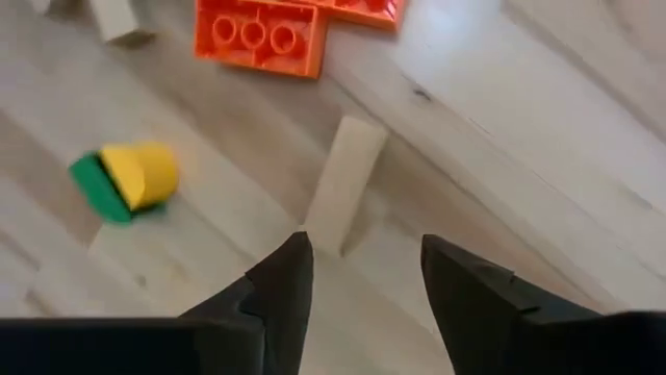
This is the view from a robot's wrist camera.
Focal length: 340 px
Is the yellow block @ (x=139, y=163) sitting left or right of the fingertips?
left
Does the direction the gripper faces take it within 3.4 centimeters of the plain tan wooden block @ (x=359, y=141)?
Yes.
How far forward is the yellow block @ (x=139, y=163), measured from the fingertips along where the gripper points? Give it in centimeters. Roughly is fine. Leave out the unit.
9
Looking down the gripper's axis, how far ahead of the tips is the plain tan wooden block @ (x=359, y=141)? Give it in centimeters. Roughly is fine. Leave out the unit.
8
